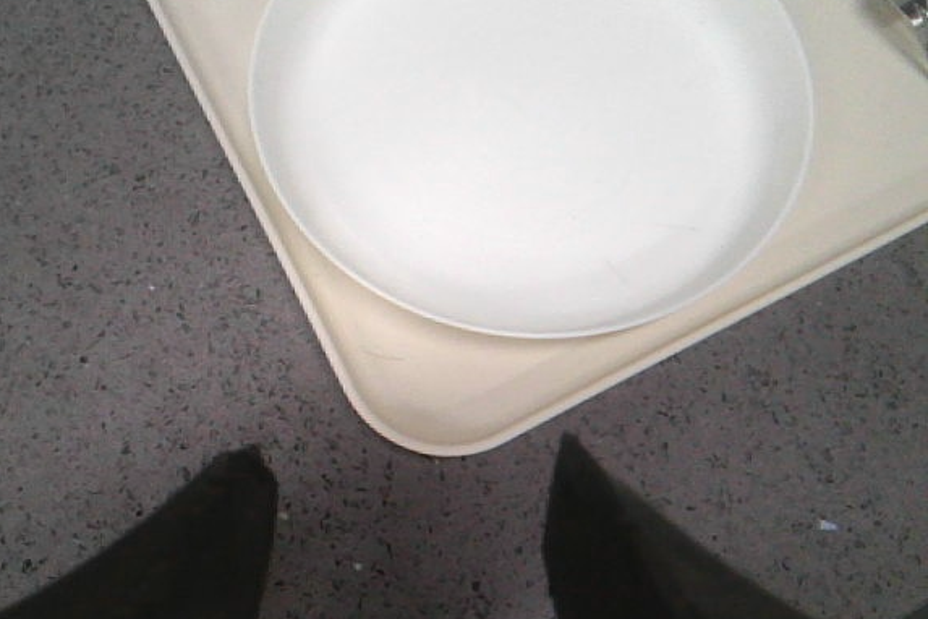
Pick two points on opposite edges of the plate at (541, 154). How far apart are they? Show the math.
Real size ≈ 17.6 cm
Edges: (261, 156), (807, 156)
Size in the image = 807 − 261 = 546 px
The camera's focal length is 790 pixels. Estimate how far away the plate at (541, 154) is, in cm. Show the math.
Distance from the camera = focal length × real size / size in the image = 790 × 17.6 / 546 = 25.5 cm
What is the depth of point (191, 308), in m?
0.26
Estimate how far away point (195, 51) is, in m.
0.29
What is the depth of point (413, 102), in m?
0.28
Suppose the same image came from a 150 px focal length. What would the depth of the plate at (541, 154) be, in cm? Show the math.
Distance from the camera = focal length × real size / size in the image = 150 × 17.6 / 546 = 4.8 cm
